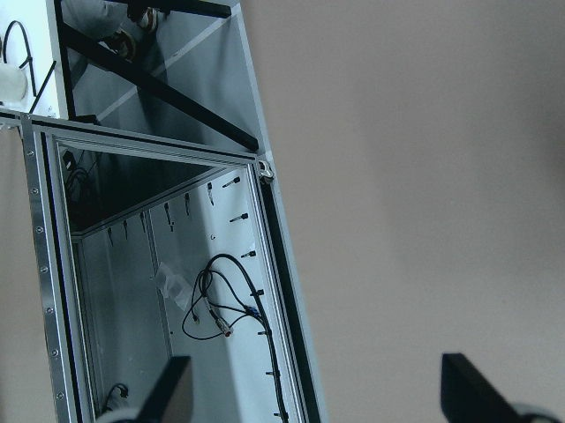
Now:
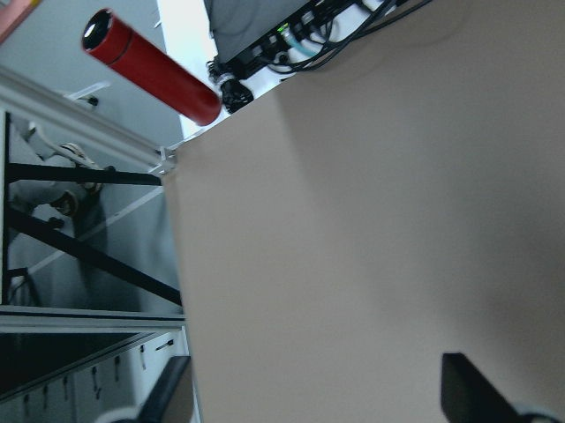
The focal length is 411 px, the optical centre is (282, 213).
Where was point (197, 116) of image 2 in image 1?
out of view
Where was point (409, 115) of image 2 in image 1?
out of view
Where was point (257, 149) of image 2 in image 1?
out of view
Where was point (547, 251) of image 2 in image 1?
out of view
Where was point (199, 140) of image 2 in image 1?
out of view
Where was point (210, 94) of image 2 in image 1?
out of view
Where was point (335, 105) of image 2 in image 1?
out of view
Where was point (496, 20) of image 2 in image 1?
out of view
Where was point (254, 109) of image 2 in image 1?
out of view
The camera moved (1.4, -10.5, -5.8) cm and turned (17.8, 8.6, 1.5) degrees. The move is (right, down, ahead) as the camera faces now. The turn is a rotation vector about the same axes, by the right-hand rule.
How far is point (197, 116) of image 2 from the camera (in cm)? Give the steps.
Match in image 1: out of view, so can't triangulate
Estimated depth ≈ 61.1 cm
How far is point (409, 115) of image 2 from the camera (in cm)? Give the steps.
Match in image 1: out of view, so can't triangulate
Estimated depth ≈ 47.1 cm
